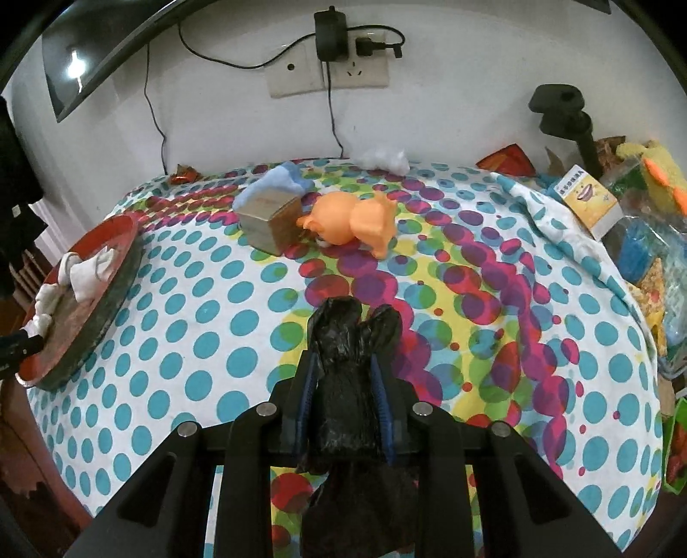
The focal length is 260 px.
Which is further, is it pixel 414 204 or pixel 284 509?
pixel 414 204

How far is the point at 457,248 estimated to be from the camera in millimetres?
219

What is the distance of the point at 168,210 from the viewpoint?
35.4cm

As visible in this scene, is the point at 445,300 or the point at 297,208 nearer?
the point at 445,300

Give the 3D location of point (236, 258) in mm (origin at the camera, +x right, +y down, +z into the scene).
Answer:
(-104, -32, 245)

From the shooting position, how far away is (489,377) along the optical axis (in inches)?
5.41

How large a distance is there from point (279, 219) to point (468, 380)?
0.625ft

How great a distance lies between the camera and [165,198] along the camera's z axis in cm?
38.3

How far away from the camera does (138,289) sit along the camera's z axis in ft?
0.785

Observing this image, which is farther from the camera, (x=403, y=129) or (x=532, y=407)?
(x=403, y=129)

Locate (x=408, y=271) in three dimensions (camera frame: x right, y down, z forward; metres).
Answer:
(0.053, -0.016, 0.208)

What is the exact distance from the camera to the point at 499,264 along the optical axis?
201mm

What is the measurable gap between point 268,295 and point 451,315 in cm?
14.2

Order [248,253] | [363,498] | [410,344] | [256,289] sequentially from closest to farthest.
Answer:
1. [363,498]
2. [410,344]
3. [256,289]
4. [248,253]

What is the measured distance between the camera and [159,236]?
30.4 centimetres

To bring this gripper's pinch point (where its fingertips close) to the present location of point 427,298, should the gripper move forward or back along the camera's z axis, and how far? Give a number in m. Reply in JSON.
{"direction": "forward", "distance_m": 0.060}

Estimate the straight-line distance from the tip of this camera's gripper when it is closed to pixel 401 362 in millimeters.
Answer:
47

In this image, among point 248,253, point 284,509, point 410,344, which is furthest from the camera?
point 248,253

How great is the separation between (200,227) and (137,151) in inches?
14.56

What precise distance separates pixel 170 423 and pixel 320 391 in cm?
13.2

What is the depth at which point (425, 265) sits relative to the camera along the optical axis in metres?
0.210

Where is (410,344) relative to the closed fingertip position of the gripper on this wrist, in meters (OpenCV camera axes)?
(0.043, -0.002, 0.038)

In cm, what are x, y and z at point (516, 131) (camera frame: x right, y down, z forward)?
(24.7, -22.7, 26.3)

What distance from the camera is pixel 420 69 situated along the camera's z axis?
0.786 ft

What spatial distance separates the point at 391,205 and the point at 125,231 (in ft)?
1.385

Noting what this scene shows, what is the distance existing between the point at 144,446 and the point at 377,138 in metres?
0.440

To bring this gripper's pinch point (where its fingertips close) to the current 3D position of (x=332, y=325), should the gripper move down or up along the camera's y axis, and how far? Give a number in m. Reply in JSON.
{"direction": "up", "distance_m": 0.019}
